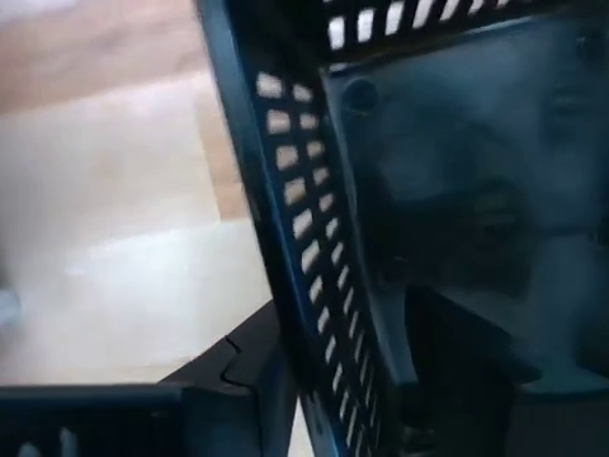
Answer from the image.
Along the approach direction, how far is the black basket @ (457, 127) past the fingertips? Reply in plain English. Projected onto the approach axis, the distance from the fingertips to the black basket @ (457, 127) comes to 2.4 cm.
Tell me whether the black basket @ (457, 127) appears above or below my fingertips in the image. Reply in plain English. The black basket @ (457, 127) appears above the fingertips in the image.
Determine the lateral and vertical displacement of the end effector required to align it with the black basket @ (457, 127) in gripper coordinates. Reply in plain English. The sideways and vertical offset from the gripper's axis to the black basket @ (457, 127) is 3.0 cm to the right and 4.4 cm up.
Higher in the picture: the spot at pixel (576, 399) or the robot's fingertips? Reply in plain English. The robot's fingertips are higher in the picture.
